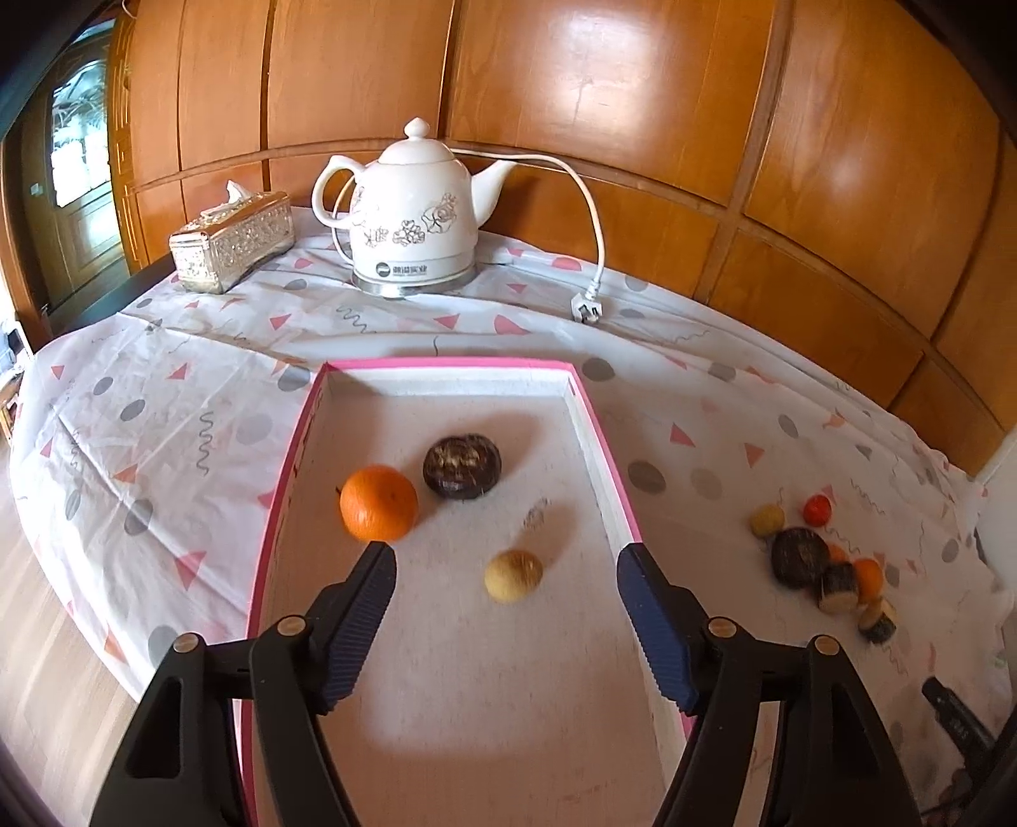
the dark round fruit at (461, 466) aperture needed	4.4 centimeters
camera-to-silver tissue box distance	36.5 centimeters
